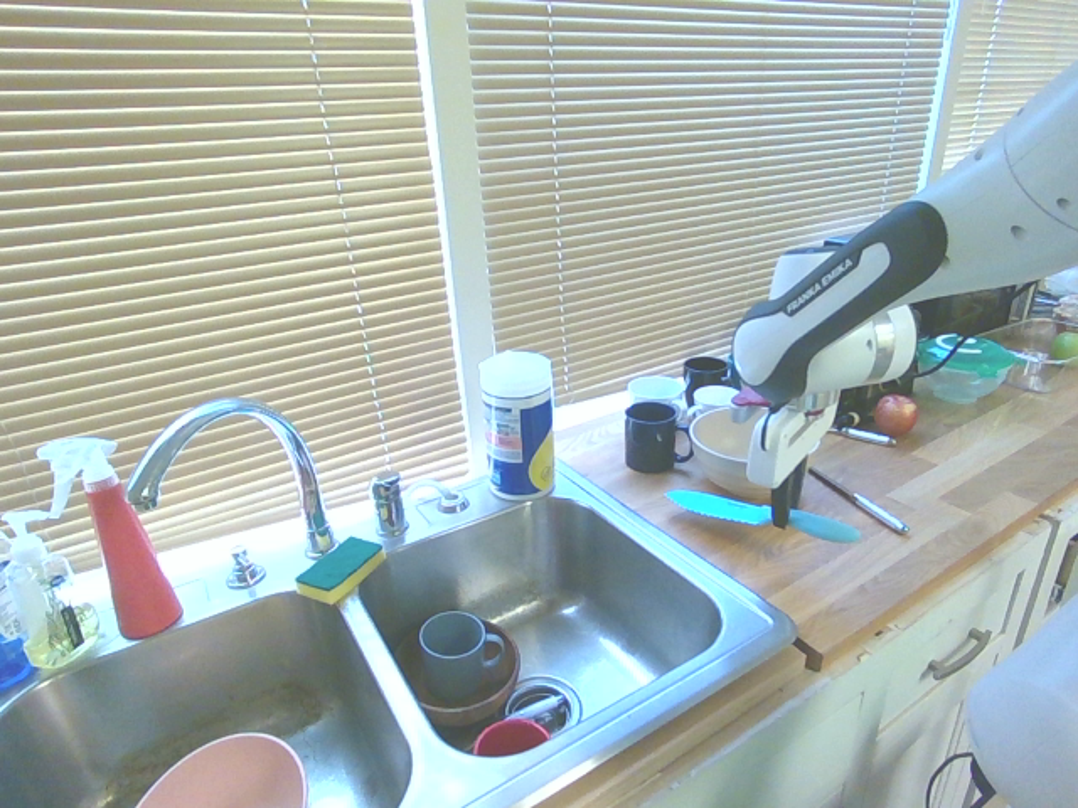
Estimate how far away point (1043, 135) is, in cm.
40.3
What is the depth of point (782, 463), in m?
0.745
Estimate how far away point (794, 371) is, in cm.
60.2
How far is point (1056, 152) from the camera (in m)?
0.396
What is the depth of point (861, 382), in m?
0.650
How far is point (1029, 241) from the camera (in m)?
0.433
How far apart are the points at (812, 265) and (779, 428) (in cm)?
17.5
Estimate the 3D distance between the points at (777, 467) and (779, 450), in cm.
2.0
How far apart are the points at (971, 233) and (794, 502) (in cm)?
46.2
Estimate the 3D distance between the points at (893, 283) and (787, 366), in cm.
12.9
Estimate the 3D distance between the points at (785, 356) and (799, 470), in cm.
27.9
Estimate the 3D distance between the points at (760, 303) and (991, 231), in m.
0.210
